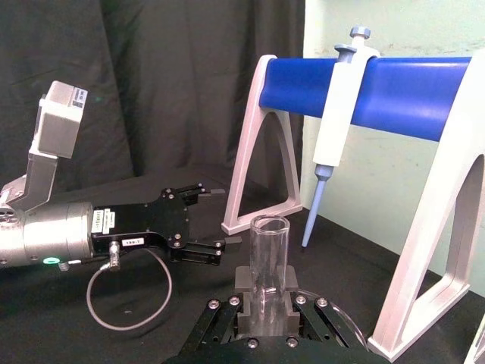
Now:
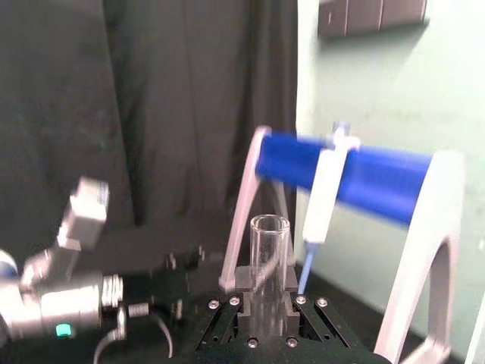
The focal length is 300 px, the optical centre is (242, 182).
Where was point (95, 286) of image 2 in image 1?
[84, 216]
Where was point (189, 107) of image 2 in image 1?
[186, 47]
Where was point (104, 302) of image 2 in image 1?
[95, 232]
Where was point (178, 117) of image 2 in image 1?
[174, 58]
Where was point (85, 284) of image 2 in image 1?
[72, 214]
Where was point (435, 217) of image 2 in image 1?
[474, 123]
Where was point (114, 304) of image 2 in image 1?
[105, 233]
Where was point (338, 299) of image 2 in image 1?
[347, 242]
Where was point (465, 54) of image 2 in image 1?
out of view
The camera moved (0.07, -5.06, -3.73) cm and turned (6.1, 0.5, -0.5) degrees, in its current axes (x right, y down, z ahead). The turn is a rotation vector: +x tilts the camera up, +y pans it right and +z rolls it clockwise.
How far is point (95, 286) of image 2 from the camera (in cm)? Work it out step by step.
In image 1: (84, 216)
Lens distortion: small
With the camera's turn undone = (84, 216) rotated by (-6.1, -0.5, 0.5) degrees = (77, 248)
Shift in y = 248 - 286 = -38 px
Pixels from centre = 248 - 182 = 66 px
Depth = (focal length * move down - pixels from centre * move ahead) / shift = (300 * (-5.06) - 66 * (-3.73)) / (-38) = (-1518 - (-246.18)) / (-38) = -1271.82 / (-38) = 33.5 cm
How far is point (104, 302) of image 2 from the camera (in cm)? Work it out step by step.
In image 1: (95, 232)
Lens distortion: small
With the camera's turn undone = (95, 232) rotated by (-6.1, -0.5, 0.5) degrees = (88, 264)
Shift in y = 264 - 302 = -38 px
Pixels from centre = 264 - 182 = 82 px
Depth = (focal length * move down - pixels from centre * move ahead) / shift = (300 * (-5.06) - 82 * (-3.73)) / (-38) = (-1518 - (-305.86)) / (-38) = -1212.14 / (-38) = 31.9 cm
